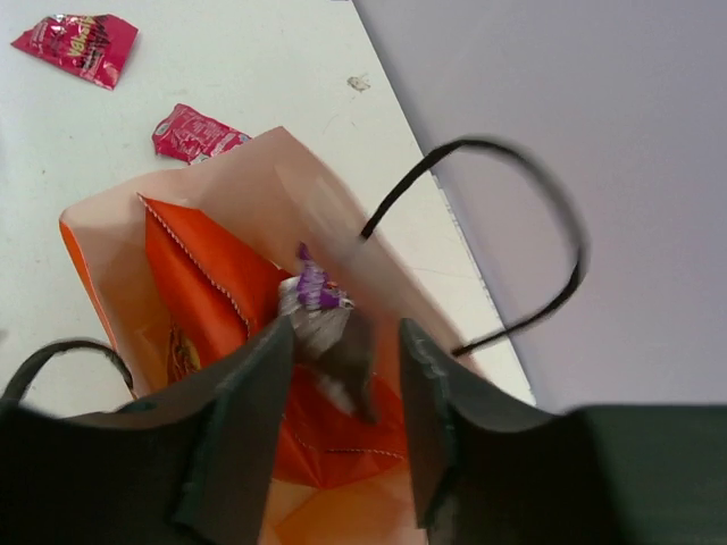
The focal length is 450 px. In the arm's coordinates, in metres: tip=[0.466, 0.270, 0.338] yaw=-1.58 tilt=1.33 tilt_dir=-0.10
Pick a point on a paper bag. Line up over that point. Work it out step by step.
Paper bag: pixel (266, 190)
Going straight down, the gripper lands at: (302, 368)
Error right in the picture ≈ -0.026 m
Error up in the picture ≈ 0.089 m
Picture right, in the arm's axes = (cos(yaw), sin(yaw)) = (cos(-1.58), sin(-1.58)) = (-0.009, -1.000)
Picture up, in the arm's axes = (-sin(yaw), cos(yaw)) = (1.000, -0.009)
Move = error right × picture right + error up × picture up = -0.026 × (-0.009, -1.000) + 0.089 × (1.000, -0.009) = (0.089, 0.025) m
Goal = tip + move = (0.466, 0.270) + (0.089, 0.025) = (0.555, 0.295) m
Length of the move = √(0.089² + 0.025²) = 0.092 m
Already lined up (within 0.02 m)? 0.092 ≥ 0.02, so no
